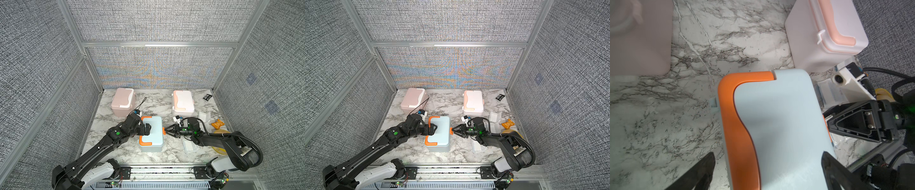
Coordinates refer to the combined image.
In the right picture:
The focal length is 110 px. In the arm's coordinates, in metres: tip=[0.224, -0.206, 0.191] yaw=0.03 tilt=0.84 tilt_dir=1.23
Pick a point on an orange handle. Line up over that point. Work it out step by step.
Orange handle: pixel (732, 115)
Spot straight below the gripper: (753, 149)
Gap right in the picture ~ -0.029 m
Gap up in the picture ~ 0.038 m
Picture right, in the arm's axes = (cos(yaw), sin(yaw)) = (cos(0.03), sin(0.03)) = (1.000, 0.030)
Picture up, in the arm's axes = (-sin(yaw), cos(yaw)) = (-0.030, 1.000)
Move = gap right * picture right + gap up * picture up = -0.029 * (1.000, 0.030) + 0.038 * (-0.030, 1.000) = (-0.030, 0.037) m
New position = tip + move = (0.224, -0.206) + (-0.030, 0.037) = (0.194, -0.169) m
Length of the move = sqrt((-0.030)**2 + 0.037**2) = 0.048 m
Lined up already (within 0.02 m)? 0.048 >= 0.02, so no
